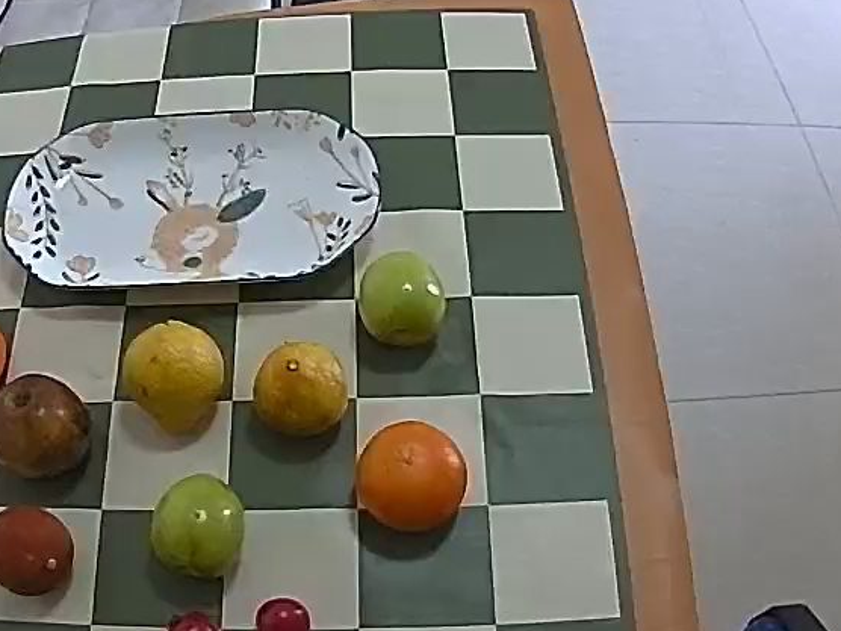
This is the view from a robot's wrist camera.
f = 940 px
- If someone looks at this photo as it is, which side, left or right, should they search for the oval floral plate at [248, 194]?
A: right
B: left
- B
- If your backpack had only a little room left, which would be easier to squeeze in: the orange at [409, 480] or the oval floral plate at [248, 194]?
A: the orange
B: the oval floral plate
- A
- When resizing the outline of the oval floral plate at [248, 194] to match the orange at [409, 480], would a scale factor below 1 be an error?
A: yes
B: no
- B
